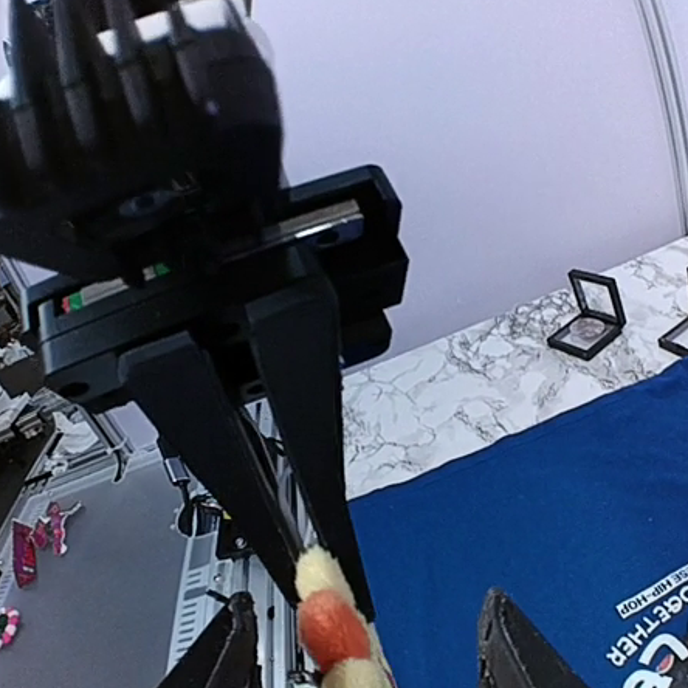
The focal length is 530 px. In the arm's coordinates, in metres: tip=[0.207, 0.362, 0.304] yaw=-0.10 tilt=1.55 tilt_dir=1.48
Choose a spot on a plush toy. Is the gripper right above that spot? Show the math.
Plush toy: pixel (338, 639)
Going straight down, the gripper lands at: (365, 616)
Gap right in the image ≈ -0.003 m
Gap up in the image ≈ -0.006 m
Image right, in the arm's axes = (cos(yaw), sin(yaw)) = (cos(-0.10), sin(-0.10)) = (0.995, -0.100)
Image up, in the arm's axes = (-sin(yaw), cos(yaw)) = (0.100, 0.995)
Move = gap right × image right + gap up × image up = -0.003 × (0.995, -0.100) + (-0.006) × (0.100, 0.995) = (-0.004, -0.006) m
Target = tip + move = (0.207, 0.362) + (-0.004, -0.006) = (0.203, 0.356) m
Distance to move = √((-0.004)² + (-0.006)²) = 0.007 m
Lined up (within 0.02 m)? 0.007 < 0.02, so yes
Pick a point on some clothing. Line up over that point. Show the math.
Clothing: pixel (665, 527)
Going straight down, the gripper lands at: (365, 616)
Gap right in the image ≈ 0.154 m
Gap up in the image ≈ 0.191 m
Image right, in the arm's axes = (cos(yaw), sin(yaw)) = (cos(-0.10), sin(-0.10)) = (0.995, -0.100)
Image up, in the arm's axes = (-sin(yaw), cos(yaw)) = (0.100, 0.995)
Move = gap right × image right + gap up × image up = 0.154 × (0.995, -0.100) + 0.191 × (0.100, 0.995) = (0.172, 0.175) m
Target = tip + move = (0.207, 0.362) + (0.172, 0.175) = (0.379, 0.537) m
Distance to move = √(0.172² + 0.175²) = 0.245 m
Lined up before the move (within 0.02 m)? 0.245 ≥ 0.02, so no
